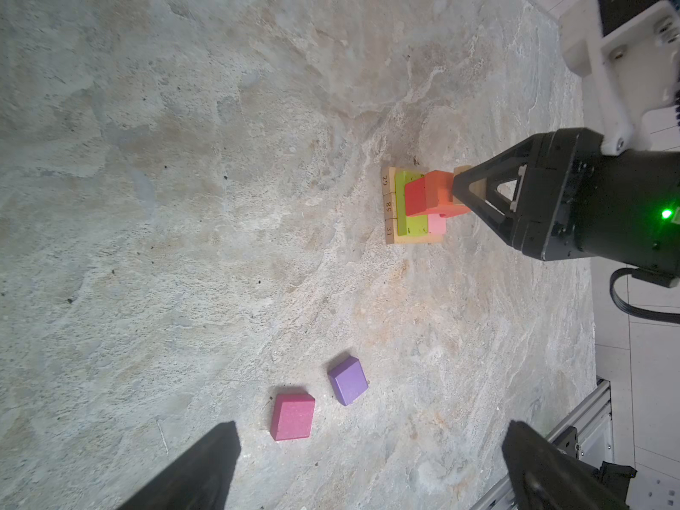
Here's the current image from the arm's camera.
**If the gripper sweeps from the far right of the camera view to the far left, does it pass the orange block at (430, 198) before or after passing its current position?**
before

**If the arm picks up the red block at (293, 413) and sets it down on the orange block at (430, 198), is its sideways motion in the image leftward?**
no

**Reading the image from its top edge downward, does the orange block at (430, 198) come before the purple cube at (347, 377)?**
yes

**If this photo were flipped upside down, would the red block at (293, 413) appear below the orange block at (430, 198)?**
no

